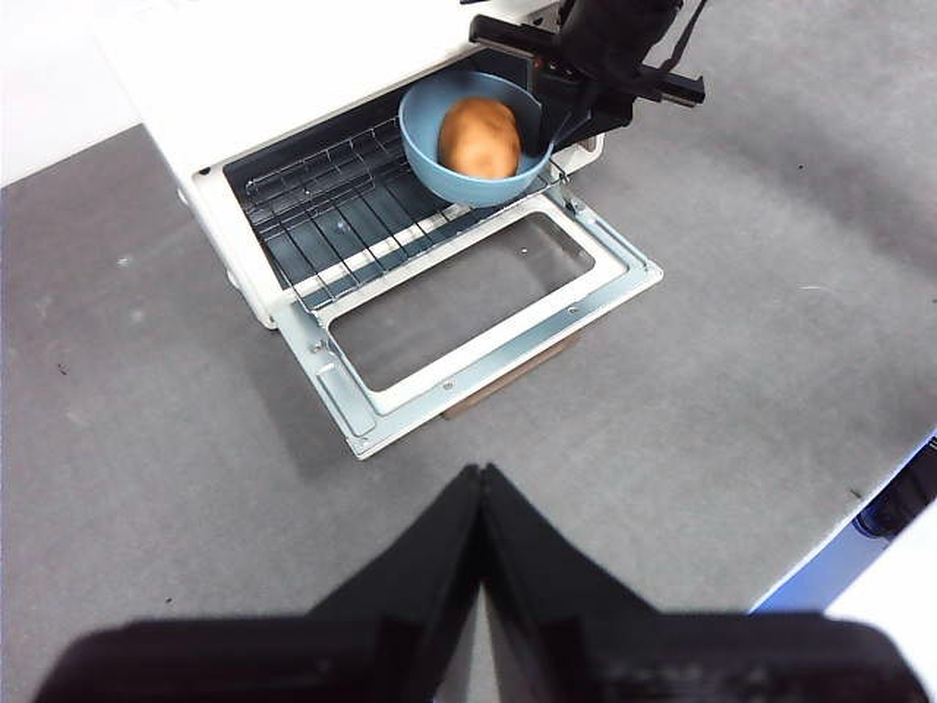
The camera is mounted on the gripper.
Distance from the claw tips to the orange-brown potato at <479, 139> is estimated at 43cm.
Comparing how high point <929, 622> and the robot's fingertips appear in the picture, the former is lower.
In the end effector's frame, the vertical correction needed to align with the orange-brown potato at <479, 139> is 5cm up.
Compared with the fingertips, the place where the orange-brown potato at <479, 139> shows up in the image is higher.
